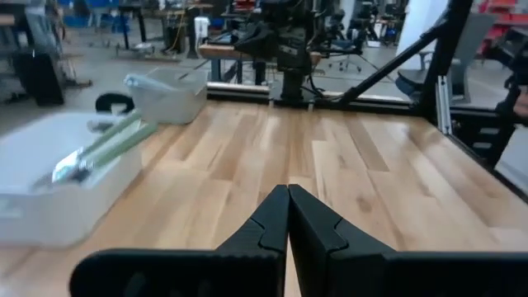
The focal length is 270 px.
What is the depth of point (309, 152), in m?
0.514
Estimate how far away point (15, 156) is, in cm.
34.6
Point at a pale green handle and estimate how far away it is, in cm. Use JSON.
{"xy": [134, 115], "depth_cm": 40.3}
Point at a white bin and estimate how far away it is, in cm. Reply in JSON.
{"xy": [50, 217], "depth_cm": 26.4}
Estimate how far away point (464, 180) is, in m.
0.451
